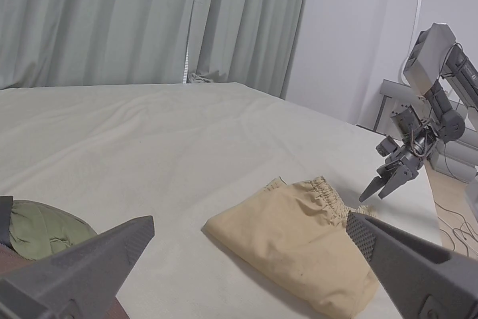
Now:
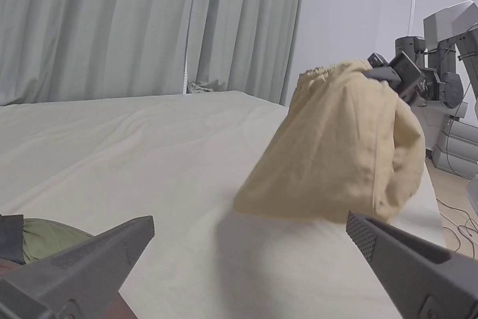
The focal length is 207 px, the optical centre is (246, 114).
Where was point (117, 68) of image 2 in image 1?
[117, 55]
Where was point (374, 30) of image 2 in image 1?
[378, 29]
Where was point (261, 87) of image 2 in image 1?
[262, 79]
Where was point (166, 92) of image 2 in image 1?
[166, 81]
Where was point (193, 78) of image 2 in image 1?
[193, 68]
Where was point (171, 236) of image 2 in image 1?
[162, 224]
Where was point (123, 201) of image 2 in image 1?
[115, 187]
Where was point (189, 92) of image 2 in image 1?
[189, 81]
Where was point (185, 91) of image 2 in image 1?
[185, 81]
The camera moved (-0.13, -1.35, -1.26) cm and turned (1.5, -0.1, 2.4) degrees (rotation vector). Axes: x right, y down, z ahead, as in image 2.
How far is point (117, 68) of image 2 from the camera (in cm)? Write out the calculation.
In image 1: (117, 55)
Lens distortion: too large to triangulate
Estimated depth ≈ 103.8 cm
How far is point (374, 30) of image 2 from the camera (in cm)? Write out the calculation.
In image 1: (378, 29)
Lens distortion: too large to triangulate
Estimated depth ≈ 208.9 cm
